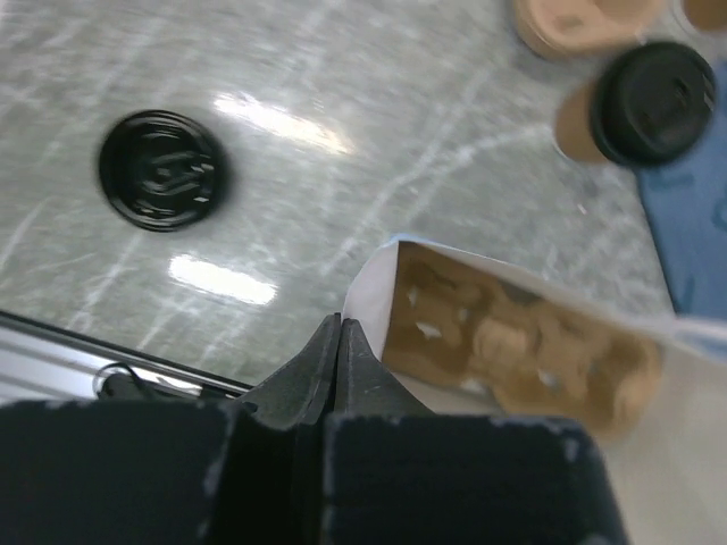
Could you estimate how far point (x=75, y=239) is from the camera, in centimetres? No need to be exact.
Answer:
Its depth is about 38 centimetres.
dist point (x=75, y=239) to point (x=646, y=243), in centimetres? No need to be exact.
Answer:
approx 52 centimetres
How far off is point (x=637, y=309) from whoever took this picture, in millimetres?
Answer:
Approximately 428 millimetres.
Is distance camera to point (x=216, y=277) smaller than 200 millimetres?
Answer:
No.
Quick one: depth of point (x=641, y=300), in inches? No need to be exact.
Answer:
Around 17 inches.
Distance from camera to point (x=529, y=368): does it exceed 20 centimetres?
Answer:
Yes.
